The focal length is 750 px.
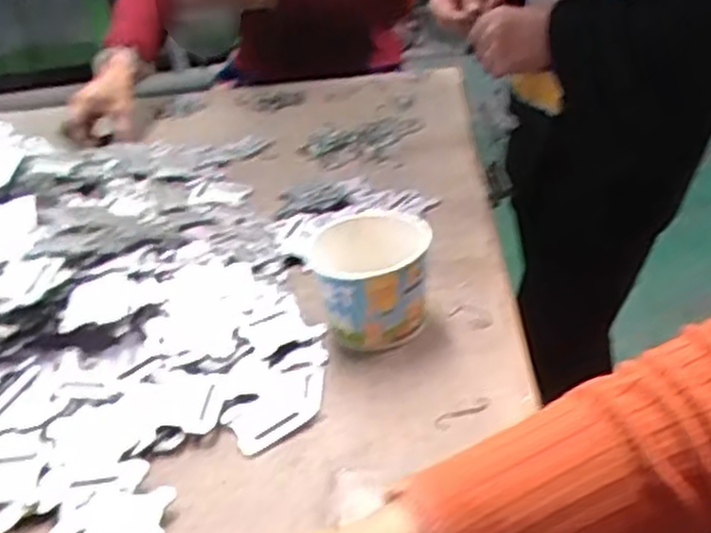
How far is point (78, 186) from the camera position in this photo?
78.0 centimetres

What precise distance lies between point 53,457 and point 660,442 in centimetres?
37.8

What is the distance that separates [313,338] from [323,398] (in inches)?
2.67

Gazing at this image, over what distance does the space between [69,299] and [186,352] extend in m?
0.097

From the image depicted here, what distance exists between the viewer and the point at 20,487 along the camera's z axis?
1.559 ft

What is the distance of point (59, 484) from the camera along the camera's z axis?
475mm

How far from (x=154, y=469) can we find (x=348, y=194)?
38.9cm

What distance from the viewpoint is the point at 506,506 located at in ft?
0.858

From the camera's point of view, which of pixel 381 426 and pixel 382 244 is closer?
pixel 381 426

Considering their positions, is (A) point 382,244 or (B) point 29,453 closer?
(B) point 29,453

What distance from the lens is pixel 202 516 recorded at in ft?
1.496

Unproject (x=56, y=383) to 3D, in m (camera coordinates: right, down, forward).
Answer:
(-0.210, 0.083, 0.534)

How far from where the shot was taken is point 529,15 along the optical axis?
80.3cm

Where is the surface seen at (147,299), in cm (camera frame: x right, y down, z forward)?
(-16.2, 2.6, 58.8)

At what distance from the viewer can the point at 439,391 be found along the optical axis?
526mm

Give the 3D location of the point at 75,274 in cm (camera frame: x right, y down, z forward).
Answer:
(-21.1, 0.6, 57.1)

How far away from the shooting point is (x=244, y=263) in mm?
671

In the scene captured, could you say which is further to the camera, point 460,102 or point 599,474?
point 460,102

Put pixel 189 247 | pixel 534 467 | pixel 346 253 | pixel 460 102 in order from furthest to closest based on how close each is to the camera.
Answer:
pixel 460 102
pixel 189 247
pixel 346 253
pixel 534 467

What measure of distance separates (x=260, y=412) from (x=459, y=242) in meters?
0.275

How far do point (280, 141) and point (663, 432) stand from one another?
2.471 feet

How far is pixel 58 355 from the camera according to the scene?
54.9cm

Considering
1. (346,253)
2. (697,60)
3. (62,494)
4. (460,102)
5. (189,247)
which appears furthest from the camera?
(460,102)
